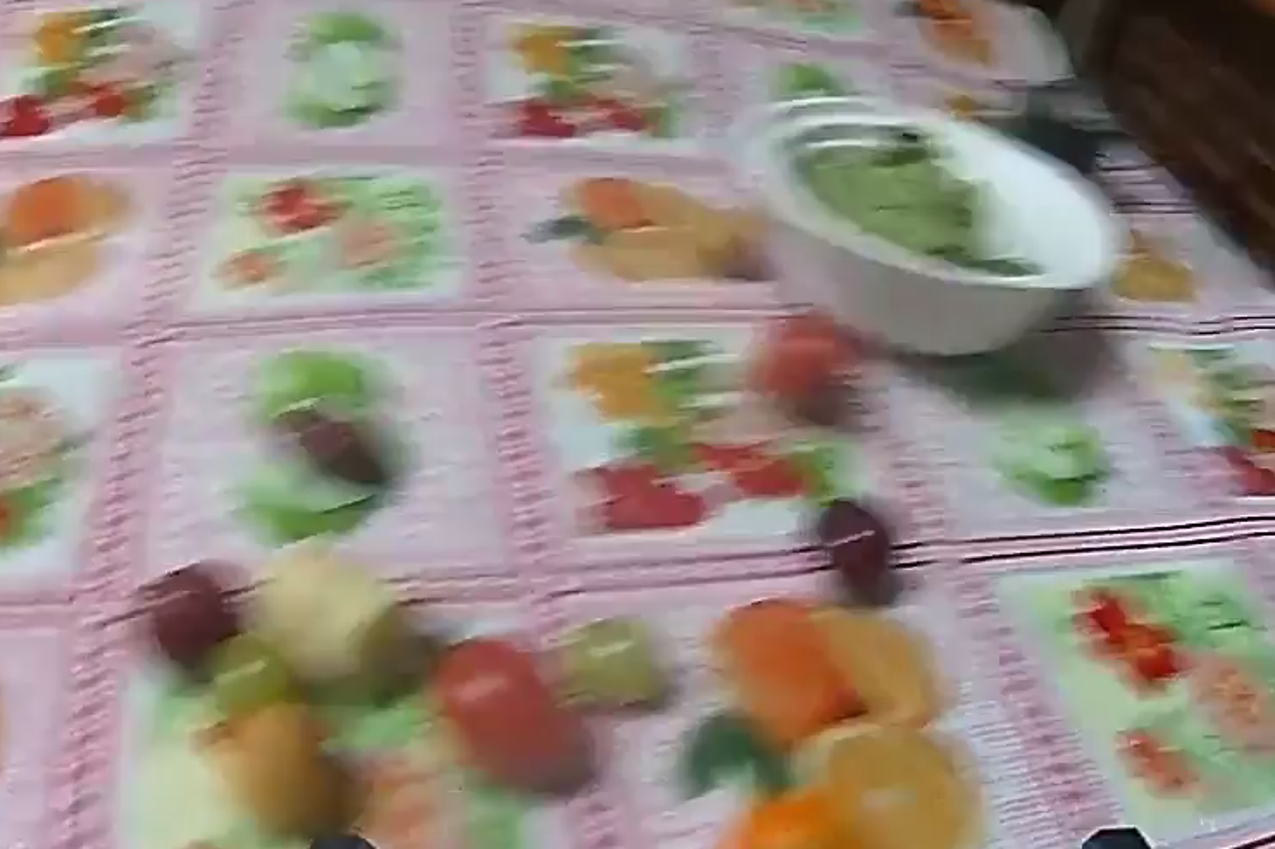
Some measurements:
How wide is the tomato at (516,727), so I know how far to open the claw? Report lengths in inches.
1.0
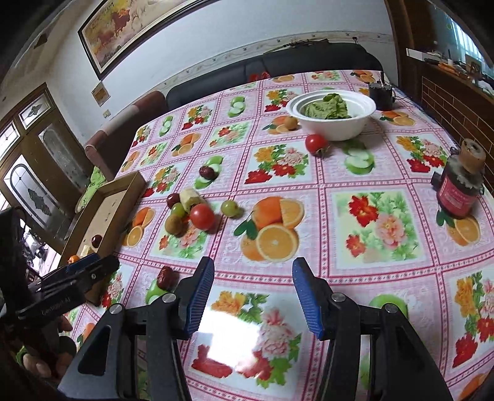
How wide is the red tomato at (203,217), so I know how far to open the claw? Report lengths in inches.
1.1
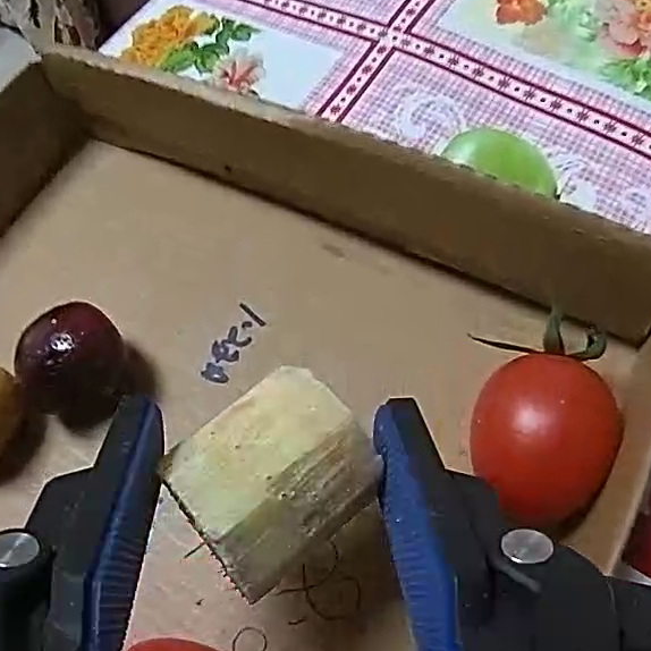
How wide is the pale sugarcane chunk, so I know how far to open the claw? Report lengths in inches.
1.2
